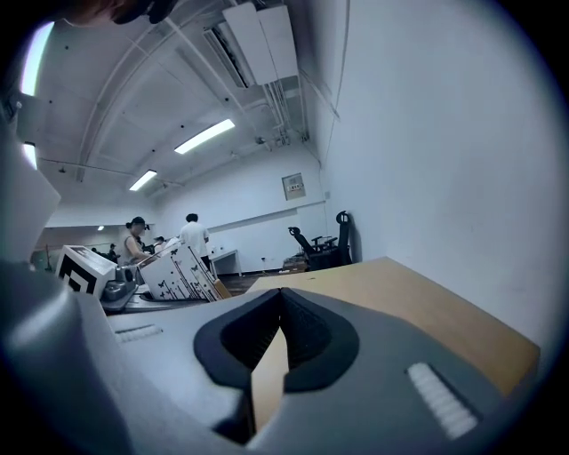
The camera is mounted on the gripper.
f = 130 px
Prompt: How far away does point [333, 156] sit from the point where this was shot?
Response: 1.60 meters

Prompt: Would you say the office chair at [345, 242] or the electrical panel at [293, 186] is farther from the camera?
Response: the electrical panel

Prompt: Tell me the distance from the viewpoint to point [269, 172].
Response: 2.89 meters

Prompt: Point [321, 175] vs point [240, 222]: is the first one nearer the camera?
Response: yes

Prompt: Point [295, 101] or point [212, 141]: which one is nearer the camera?
Response: point [295, 101]

